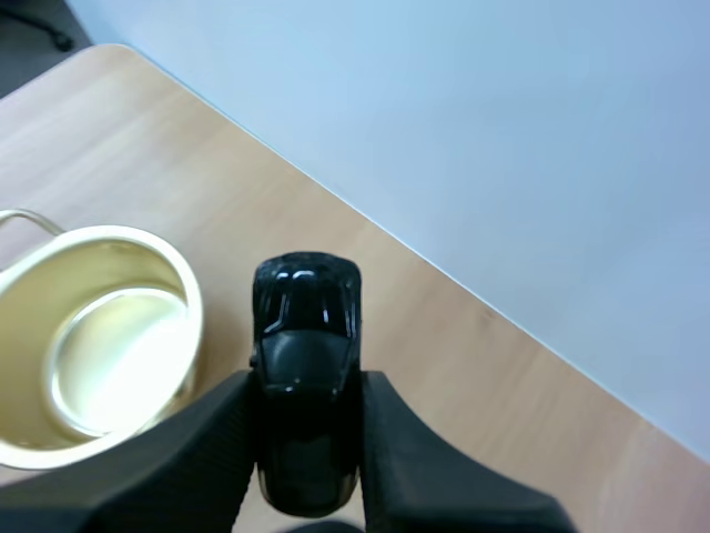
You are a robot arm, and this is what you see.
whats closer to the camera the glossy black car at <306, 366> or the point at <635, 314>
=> glossy black car at <306, 366>
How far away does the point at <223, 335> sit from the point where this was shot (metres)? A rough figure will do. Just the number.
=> 0.36
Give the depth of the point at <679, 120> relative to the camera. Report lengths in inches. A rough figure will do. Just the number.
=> 6
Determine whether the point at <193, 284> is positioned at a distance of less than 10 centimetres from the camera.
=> No
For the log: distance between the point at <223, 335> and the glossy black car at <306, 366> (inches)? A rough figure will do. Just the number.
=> 11
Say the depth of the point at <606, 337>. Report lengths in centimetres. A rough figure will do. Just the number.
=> 27
